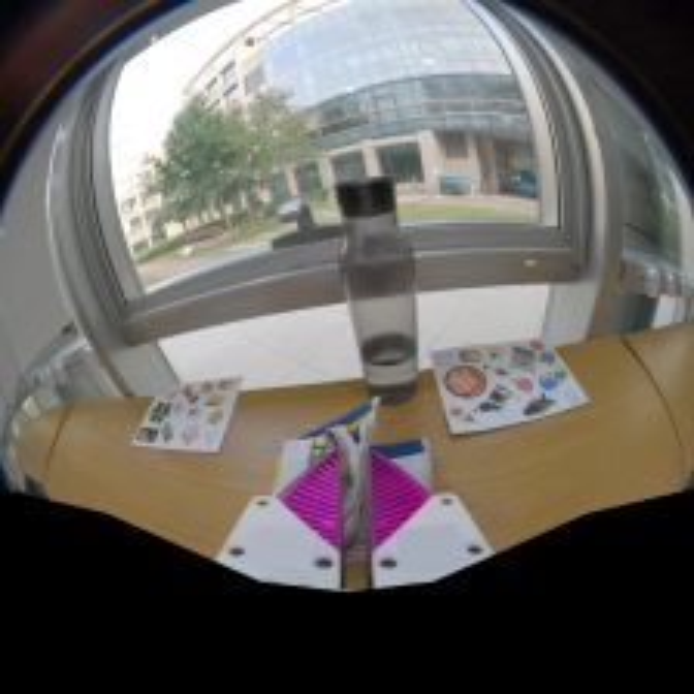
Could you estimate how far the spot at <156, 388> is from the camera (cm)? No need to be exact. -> 59
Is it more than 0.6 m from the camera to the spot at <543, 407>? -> no
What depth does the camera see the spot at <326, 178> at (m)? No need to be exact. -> 0.39
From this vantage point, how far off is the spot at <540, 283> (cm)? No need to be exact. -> 38
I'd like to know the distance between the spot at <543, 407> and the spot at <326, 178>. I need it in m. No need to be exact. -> 0.48
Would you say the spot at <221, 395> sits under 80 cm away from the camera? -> yes
